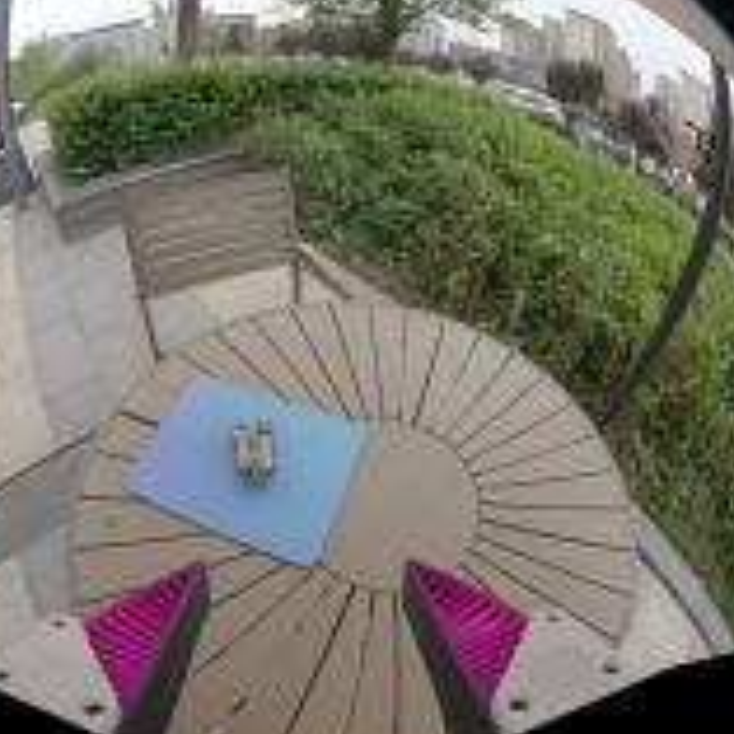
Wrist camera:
the point at <488, 208> depth value - 74.0 in
the point at <446, 362> depth value - 27.3 in
the point at <591, 554> distance from the point at <315, 184> - 94.5 in
camera range to the point at <516, 441> - 23.2 in
